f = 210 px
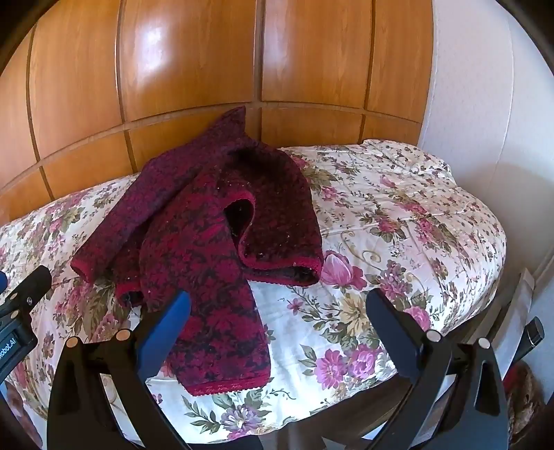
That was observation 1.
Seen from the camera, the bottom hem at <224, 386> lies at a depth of 13.6 cm.
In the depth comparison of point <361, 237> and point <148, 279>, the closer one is point <148, 279>.
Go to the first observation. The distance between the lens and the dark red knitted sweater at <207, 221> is 18.9 cm.
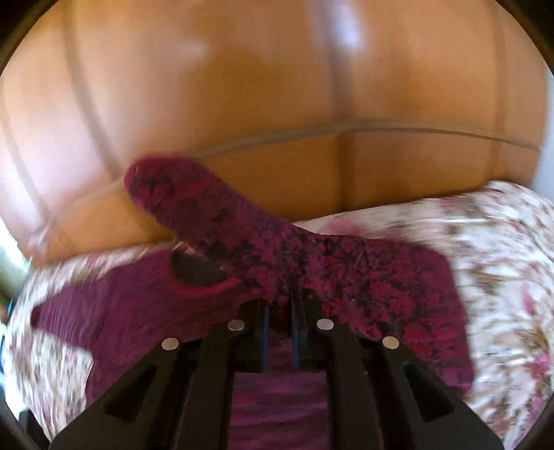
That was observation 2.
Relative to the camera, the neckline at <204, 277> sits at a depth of 24.7 cm.
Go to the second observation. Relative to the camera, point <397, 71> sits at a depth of 21.4 cm.
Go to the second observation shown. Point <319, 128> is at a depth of 28.9 cm.
